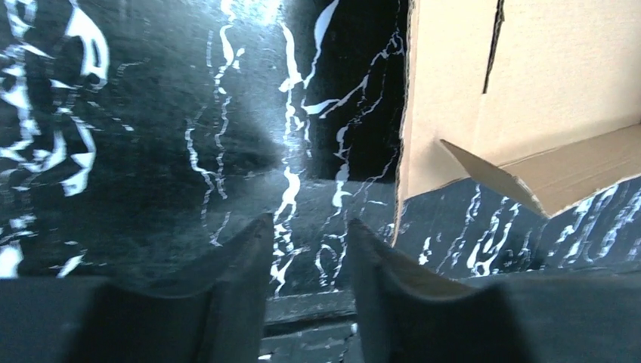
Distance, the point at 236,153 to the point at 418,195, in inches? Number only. 5.4
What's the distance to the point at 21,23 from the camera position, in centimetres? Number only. 12.0
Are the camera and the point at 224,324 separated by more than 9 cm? No.
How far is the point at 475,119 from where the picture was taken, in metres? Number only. 0.226
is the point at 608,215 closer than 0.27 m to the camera No.
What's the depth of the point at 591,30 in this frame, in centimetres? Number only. 23.3
